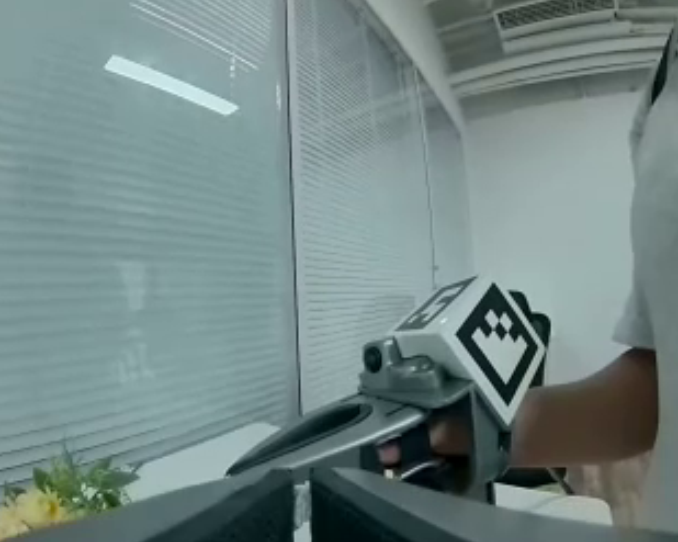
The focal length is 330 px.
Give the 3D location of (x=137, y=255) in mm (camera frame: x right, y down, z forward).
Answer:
(-320, -30, 473)

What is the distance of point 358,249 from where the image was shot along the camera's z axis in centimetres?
104.0

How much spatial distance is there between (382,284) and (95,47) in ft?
3.362

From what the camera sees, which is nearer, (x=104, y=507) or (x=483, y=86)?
(x=104, y=507)

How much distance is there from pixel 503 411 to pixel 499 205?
2692 mm

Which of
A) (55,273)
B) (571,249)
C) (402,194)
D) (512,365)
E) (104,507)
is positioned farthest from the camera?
(571,249)

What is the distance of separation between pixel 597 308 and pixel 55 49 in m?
2.995

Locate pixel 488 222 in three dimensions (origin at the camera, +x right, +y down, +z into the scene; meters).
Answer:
(1.173, -0.391, 2.529)

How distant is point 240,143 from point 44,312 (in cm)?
49.5

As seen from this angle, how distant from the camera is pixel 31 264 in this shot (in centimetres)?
33.7

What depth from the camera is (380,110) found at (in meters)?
1.303

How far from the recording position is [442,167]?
1.965 m

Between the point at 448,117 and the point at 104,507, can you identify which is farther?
the point at 448,117

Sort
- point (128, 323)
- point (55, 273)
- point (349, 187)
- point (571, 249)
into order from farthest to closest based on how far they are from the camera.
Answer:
point (571, 249) → point (349, 187) → point (128, 323) → point (55, 273)

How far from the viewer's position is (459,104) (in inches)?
105.10

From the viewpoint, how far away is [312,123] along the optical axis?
35.12 inches

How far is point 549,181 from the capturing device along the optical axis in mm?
2363

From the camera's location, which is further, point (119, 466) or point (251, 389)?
point (251, 389)

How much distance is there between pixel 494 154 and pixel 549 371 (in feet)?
5.719

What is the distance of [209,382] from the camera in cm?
56.2

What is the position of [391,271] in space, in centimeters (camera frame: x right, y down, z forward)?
(19.6, -0.1, 123.4)

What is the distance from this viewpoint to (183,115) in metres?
0.556

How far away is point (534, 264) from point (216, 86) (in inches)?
97.37
